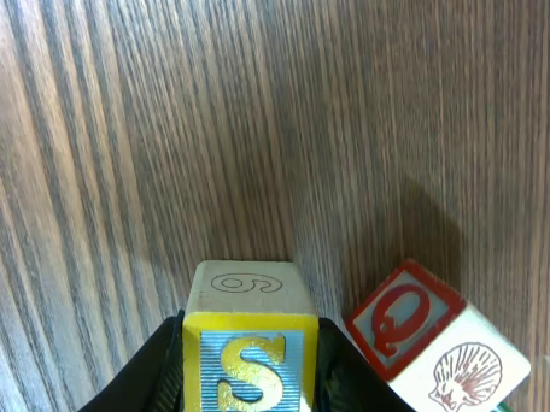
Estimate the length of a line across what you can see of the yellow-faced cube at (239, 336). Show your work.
Physical span: about 2.9 cm
Edge pixels: (182, 336), (317, 336)
Apparent span = 317 - 182 = 135 px
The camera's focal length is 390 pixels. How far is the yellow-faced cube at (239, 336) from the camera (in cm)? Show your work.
Depth = focal length * physical span / apparent span = 390 * 2.9 / 135 = 8.4 cm
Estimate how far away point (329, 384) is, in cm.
7.7
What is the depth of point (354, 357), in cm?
7.2
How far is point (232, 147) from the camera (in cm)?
10.5
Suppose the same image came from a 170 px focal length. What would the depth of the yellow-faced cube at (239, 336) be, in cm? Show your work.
Depth = focal length * physical span / apparent span = 170 * 2.9 / 135 = 3.7 cm
